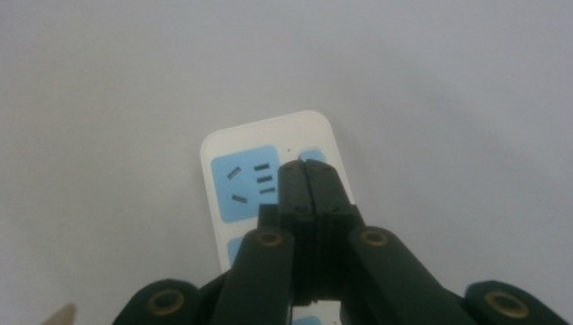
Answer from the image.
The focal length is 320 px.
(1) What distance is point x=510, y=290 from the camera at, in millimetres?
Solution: 59 mm
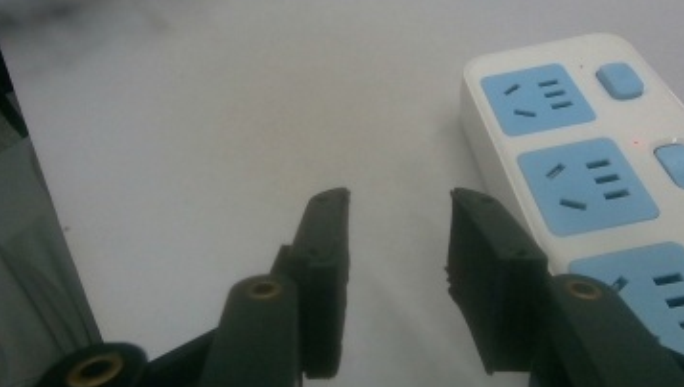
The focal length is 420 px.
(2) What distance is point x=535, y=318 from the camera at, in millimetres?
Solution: 71 mm
